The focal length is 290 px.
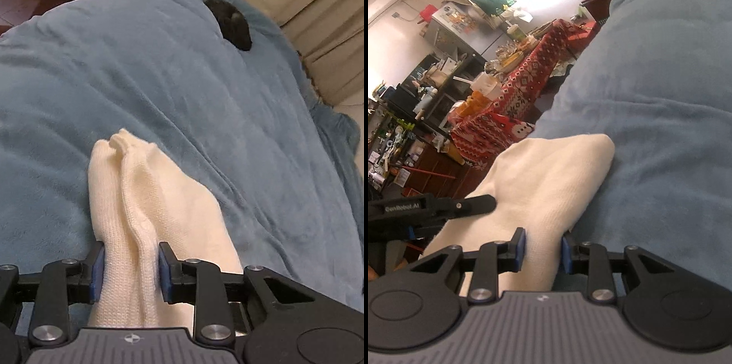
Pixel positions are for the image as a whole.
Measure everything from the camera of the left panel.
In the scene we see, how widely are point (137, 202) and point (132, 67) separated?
0.285 metres

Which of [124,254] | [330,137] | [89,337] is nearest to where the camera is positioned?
[89,337]

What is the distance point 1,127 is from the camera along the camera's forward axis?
19.0cm

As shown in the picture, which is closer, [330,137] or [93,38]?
[93,38]

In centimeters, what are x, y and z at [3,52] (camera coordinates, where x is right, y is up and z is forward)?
(-21.7, 16.7, 28.3)

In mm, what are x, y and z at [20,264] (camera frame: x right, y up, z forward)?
(-88, -47, 137)

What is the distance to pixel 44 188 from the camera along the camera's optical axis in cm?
18.2

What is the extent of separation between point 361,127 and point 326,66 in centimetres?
51.1

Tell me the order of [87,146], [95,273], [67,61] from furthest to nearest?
[67,61] > [87,146] > [95,273]

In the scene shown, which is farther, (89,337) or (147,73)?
(147,73)

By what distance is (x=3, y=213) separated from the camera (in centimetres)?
14.9

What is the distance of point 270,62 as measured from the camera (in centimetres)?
118.0

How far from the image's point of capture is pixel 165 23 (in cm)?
57.3

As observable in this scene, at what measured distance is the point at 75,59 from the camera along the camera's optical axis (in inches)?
12.46

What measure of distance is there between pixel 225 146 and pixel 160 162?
0.297m

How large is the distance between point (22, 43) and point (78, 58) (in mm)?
89

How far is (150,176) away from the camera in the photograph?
17.6cm

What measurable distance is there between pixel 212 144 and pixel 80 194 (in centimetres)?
27.7

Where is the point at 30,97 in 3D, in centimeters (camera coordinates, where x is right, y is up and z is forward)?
(-13.5, 7.9, 22.7)

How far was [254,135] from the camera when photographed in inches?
24.96

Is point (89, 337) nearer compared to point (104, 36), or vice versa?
point (89, 337)

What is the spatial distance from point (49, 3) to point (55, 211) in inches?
67.97

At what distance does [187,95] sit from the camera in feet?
1.499
